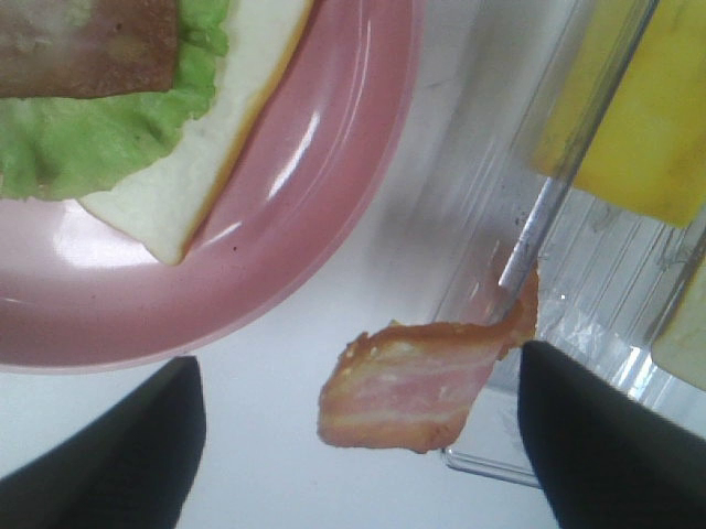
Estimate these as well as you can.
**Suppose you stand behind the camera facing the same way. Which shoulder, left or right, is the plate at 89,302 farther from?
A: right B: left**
A

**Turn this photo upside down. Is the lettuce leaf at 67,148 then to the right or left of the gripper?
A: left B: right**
B

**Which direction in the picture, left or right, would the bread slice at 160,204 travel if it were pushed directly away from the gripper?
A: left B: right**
A

